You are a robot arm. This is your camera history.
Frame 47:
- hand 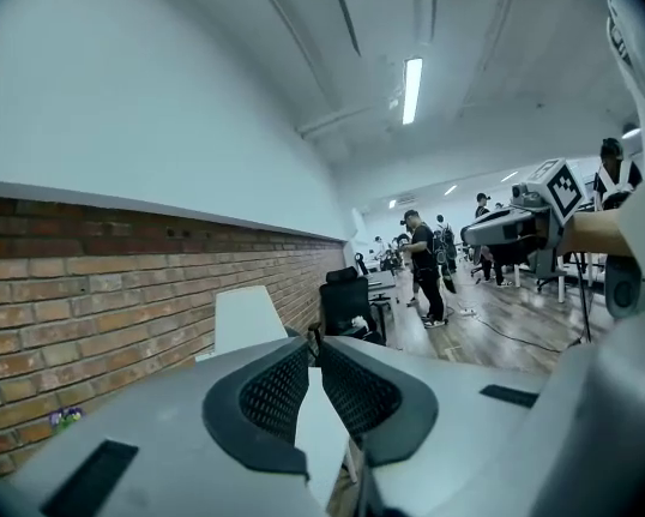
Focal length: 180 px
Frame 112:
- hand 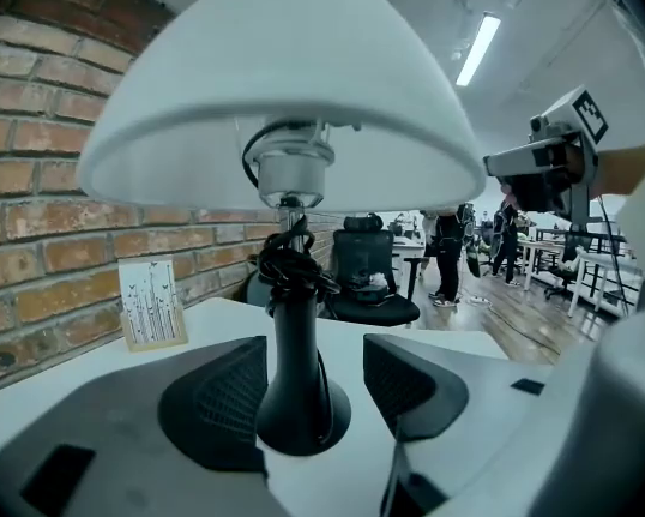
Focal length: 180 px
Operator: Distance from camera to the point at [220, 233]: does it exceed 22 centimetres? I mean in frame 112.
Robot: Yes
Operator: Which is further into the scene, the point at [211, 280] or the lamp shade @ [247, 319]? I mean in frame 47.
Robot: point at [211, 280]
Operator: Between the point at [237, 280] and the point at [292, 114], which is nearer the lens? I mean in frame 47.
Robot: point at [237, 280]
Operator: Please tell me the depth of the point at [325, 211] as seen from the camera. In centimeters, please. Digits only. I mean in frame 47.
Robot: 235.4
